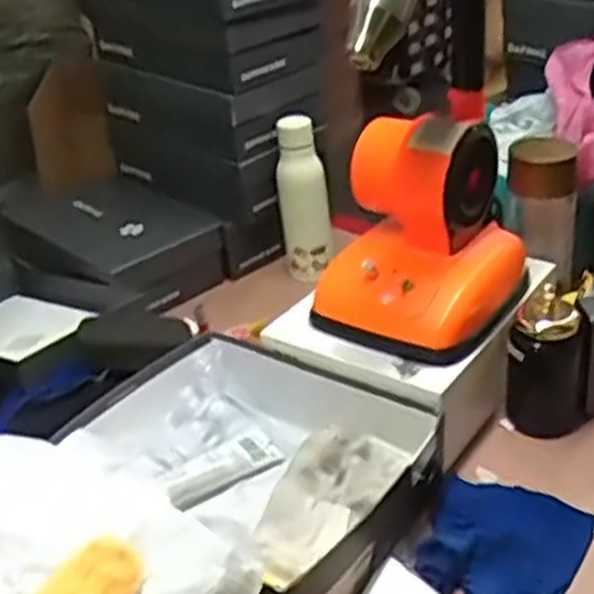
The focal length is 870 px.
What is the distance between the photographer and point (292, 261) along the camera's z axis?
4.073ft

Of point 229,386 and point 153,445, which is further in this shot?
point 229,386

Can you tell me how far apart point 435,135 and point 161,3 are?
18.42 inches

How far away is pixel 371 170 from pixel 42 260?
0.568 meters

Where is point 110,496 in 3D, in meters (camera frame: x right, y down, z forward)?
(-0.137, 0.148, 0.673)

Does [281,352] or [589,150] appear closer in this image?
[281,352]

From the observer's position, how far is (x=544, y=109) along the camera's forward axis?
4.014ft

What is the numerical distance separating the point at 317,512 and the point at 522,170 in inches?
18.97

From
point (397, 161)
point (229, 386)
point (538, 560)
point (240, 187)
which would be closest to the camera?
point (538, 560)

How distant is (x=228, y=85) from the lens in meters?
1.108

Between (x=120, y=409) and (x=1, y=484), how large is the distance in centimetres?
24.4

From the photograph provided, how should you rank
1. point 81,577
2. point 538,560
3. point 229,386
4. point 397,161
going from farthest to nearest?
point 229,386
point 397,161
point 538,560
point 81,577

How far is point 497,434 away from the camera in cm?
90.9

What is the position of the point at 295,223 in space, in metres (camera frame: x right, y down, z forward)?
(-0.001, -0.105, 1.236)

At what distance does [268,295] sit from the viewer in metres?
1.250

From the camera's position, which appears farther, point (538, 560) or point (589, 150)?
point (589, 150)

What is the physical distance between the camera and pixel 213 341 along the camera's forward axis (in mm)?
975

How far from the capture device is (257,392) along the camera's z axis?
3.300 feet

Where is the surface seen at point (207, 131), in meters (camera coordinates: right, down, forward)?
(-0.120, -0.225, 1.187)

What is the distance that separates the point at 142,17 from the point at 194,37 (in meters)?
0.101

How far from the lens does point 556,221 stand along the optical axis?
1.032m

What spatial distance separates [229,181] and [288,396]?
0.354 meters

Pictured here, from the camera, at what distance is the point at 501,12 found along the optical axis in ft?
4.346
